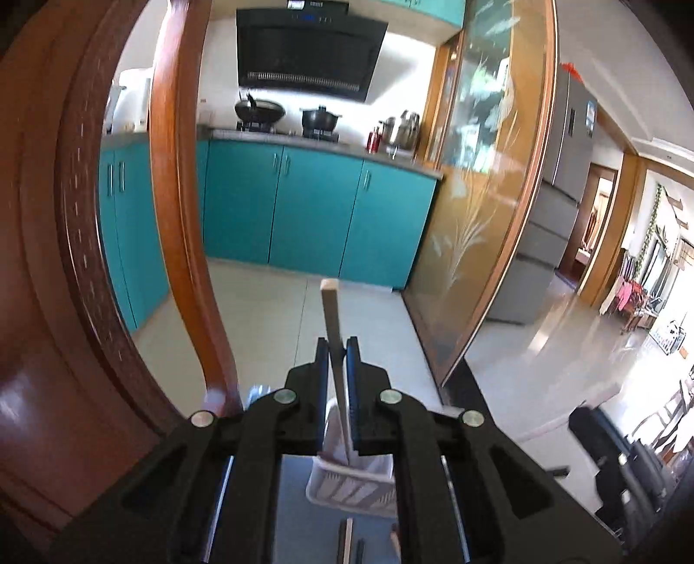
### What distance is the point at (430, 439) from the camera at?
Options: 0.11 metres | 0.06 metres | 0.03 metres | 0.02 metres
0.06 metres

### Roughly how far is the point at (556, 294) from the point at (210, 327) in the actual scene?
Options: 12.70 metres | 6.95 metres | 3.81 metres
3.81 metres

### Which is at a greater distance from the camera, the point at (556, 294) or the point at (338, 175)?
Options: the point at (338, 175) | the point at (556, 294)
the point at (556, 294)

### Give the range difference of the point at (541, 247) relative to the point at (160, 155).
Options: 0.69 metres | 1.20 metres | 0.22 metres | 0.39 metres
1.20 metres

